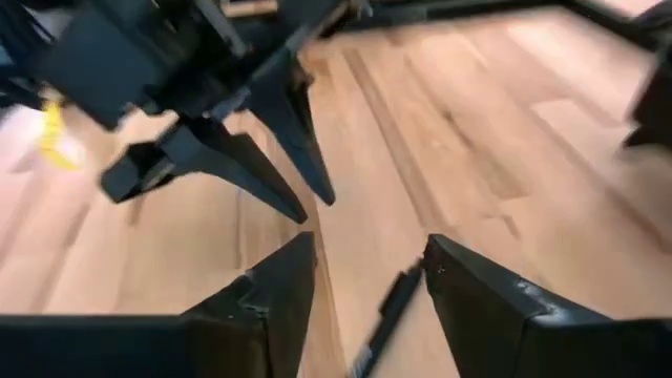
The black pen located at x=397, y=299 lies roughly 4.0 inches from the fingertips.
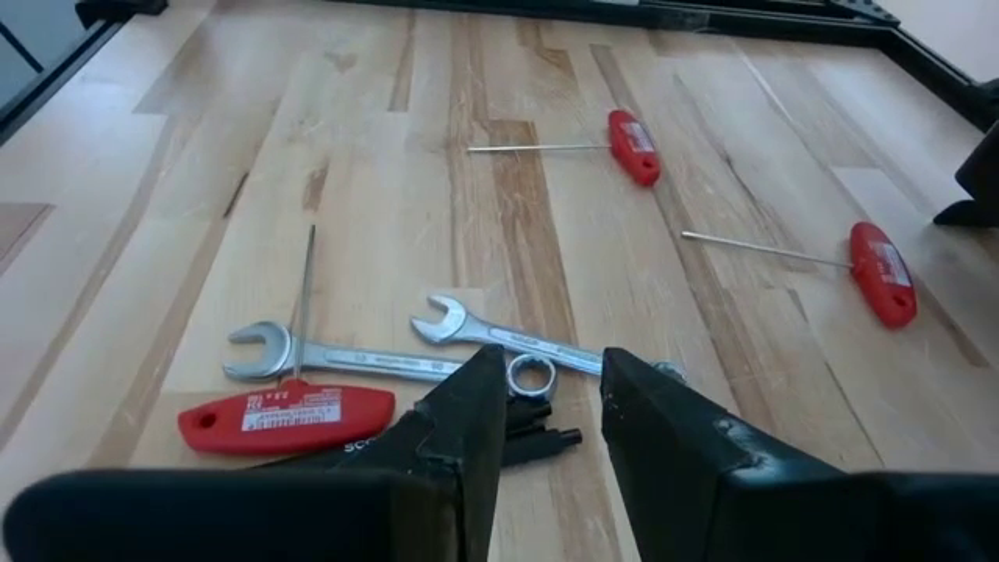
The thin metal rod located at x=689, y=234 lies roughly 8.6 inches from the fingertips.
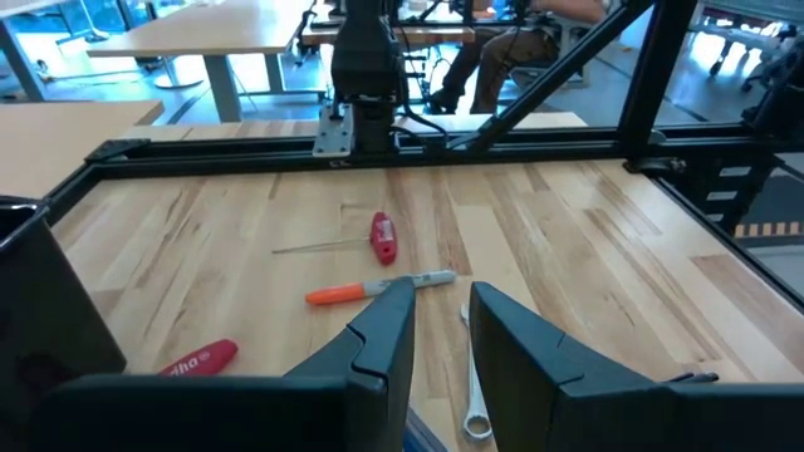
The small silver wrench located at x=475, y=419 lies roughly 8.1 inches from the fingertips.
